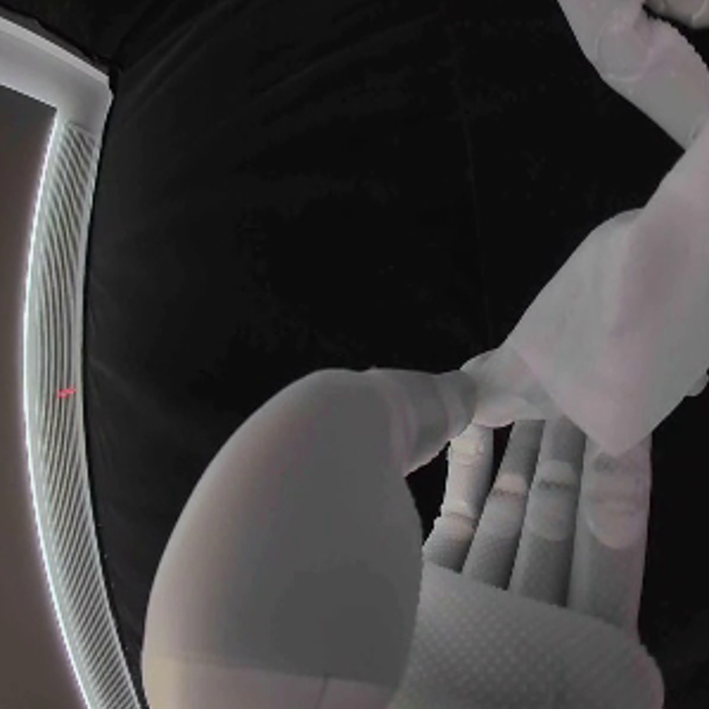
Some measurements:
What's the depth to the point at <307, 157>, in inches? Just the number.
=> 24.1
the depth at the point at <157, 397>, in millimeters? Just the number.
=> 812
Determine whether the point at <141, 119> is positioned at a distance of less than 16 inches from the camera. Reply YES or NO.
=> NO
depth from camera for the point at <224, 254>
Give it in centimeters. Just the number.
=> 70.1
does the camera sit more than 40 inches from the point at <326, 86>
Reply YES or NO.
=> NO
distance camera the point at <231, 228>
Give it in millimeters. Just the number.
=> 695
